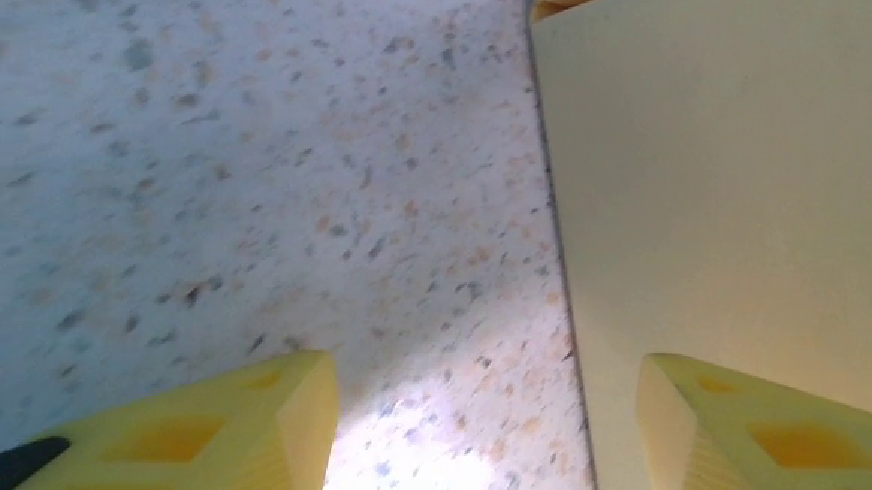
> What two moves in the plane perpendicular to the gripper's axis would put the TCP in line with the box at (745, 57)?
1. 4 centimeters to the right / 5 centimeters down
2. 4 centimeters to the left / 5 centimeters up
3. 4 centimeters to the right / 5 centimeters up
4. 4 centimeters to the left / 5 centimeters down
3. 4 centimeters to the right / 5 centimeters up
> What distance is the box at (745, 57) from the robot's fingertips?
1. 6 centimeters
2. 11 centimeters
1. 6 centimeters
